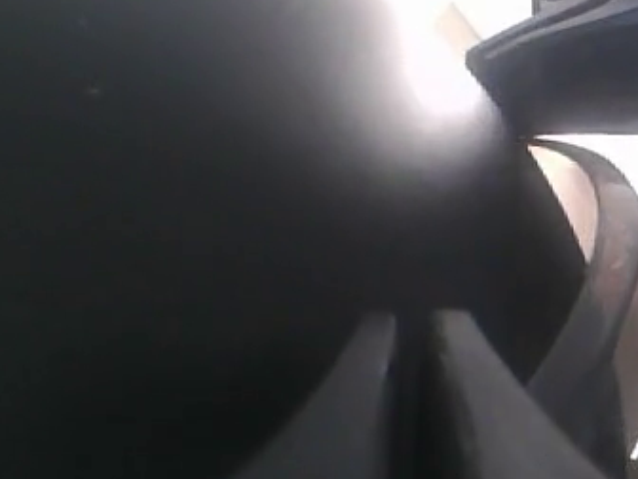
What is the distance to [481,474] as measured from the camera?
7.9cm

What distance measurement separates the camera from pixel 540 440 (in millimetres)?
85

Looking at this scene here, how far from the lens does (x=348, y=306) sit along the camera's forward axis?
154mm

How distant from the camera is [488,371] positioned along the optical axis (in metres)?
0.099

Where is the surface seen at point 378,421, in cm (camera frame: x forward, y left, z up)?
(9.0, -0.6, -1.7)

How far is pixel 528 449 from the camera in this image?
0.083m

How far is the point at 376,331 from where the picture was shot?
4.30 inches

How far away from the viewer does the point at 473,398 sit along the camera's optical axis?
9.3cm

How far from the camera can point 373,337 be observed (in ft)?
0.352

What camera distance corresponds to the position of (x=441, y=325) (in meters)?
0.112
